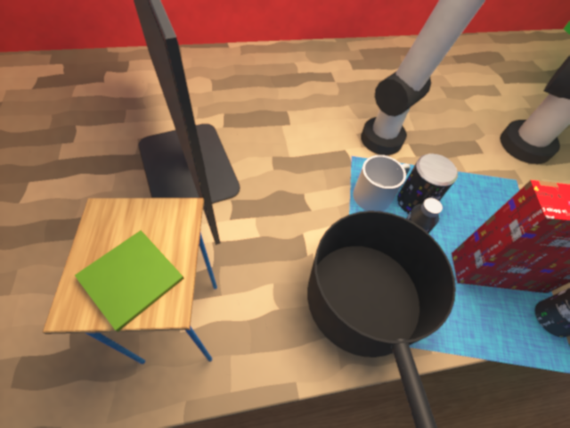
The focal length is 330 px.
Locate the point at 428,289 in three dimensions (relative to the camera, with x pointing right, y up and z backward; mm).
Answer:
(231, -121, -532)

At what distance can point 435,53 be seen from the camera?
0.550 metres

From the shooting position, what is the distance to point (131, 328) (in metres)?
0.287

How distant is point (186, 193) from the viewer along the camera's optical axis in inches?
25.51

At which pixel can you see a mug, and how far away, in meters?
(380,176), 0.681 meters

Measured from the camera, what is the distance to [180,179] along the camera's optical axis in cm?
66.5

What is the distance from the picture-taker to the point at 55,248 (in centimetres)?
57.9

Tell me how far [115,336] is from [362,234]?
0.429 meters

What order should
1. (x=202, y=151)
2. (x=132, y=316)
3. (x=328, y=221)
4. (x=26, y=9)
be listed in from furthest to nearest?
(x=26, y=9), (x=202, y=151), (x=328, y=221), (x=132, y=316)

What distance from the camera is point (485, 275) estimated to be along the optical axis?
1.806 feet

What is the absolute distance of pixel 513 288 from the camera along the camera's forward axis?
22.98 inches

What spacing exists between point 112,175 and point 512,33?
50.62 inches

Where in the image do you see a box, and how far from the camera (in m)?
(521, 242), 0.458 m

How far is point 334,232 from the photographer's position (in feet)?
1.738

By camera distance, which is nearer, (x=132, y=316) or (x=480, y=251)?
(x=132, y=316)

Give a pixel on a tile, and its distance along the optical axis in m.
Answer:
[128, 279], 0.304 m

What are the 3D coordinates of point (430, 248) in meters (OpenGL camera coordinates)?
(0.225, -0.053, -0.511)

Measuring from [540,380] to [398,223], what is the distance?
4.079 feet

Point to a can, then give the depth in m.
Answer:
[427, 181], 0.577 m

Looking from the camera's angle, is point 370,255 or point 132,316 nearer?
point 132,316

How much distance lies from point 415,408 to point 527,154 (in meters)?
0.653
